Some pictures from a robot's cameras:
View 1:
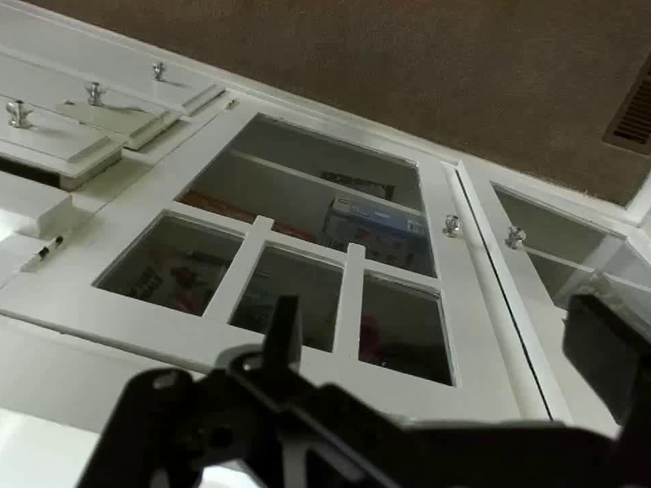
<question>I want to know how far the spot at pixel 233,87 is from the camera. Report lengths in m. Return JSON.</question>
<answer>{"value_m": 1.21}</answer>
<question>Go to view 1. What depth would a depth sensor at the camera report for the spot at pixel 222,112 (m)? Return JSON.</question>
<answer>{"value_m": 1.01}</answer>
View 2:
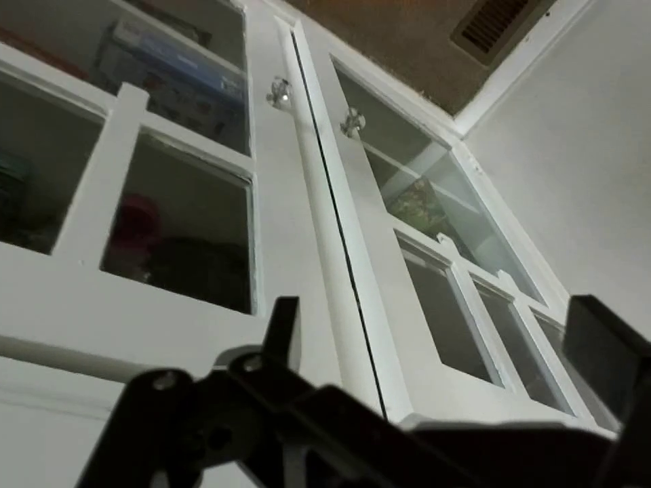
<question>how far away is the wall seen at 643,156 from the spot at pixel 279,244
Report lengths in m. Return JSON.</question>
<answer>{"value_m": 0.71}</answer>
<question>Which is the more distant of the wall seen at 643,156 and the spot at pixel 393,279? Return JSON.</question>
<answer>{"value": "wall seen at 643,156"}</answer>
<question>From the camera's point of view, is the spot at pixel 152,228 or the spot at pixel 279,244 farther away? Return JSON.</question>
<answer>{"value": "spot at pixel 279,244"}</answer>
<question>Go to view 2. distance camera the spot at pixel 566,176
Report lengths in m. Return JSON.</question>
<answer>{"value_m": 0.93}</answer>
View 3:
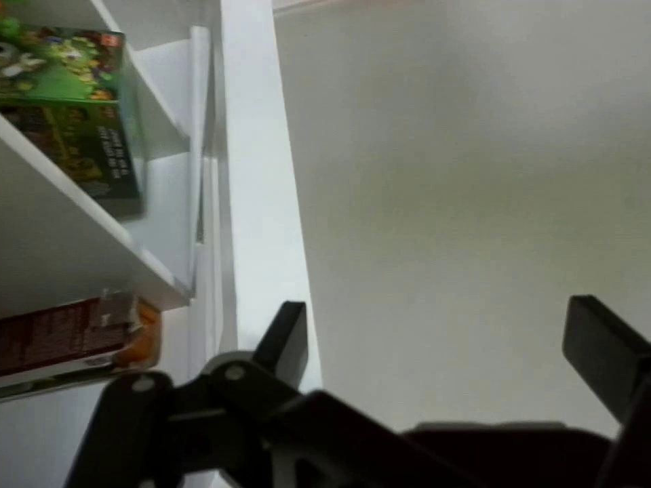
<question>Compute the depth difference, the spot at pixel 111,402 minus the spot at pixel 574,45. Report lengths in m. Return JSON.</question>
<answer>{"value_m": -0.71}</answer>
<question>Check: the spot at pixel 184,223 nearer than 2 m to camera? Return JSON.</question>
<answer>{"value": true}</answer>
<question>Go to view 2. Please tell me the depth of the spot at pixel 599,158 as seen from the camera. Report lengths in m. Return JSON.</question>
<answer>{"value_m": 0.89}</answer>
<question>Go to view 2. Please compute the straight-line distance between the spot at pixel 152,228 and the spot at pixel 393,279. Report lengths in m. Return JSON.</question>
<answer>{"value_m": 0.22}</answer>
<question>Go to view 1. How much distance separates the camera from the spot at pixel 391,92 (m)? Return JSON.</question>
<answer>{"value_m": 1.25}</answer>
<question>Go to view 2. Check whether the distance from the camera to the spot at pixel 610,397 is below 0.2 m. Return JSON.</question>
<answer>{"value": true}</answer>
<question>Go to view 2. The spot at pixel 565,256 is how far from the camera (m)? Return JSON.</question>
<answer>{"value_m": 0.86}</answer>
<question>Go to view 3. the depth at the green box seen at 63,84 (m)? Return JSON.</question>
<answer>{"value_m": 0.57}</answer>
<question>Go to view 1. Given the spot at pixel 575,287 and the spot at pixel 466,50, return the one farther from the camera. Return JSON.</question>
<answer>{"value": "spot at pixel 466,50"}</answer>
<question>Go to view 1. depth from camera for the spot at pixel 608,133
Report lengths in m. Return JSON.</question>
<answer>{"value_m": 1.23}</answer>
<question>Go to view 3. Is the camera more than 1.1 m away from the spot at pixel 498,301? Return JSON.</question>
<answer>{"value": false}</answer>
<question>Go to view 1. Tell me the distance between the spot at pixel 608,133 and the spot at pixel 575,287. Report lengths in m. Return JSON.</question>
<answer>{"value_m": 0.52}</answer>
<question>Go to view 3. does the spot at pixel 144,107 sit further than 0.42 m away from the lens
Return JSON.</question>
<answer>{"value": true}</answer>
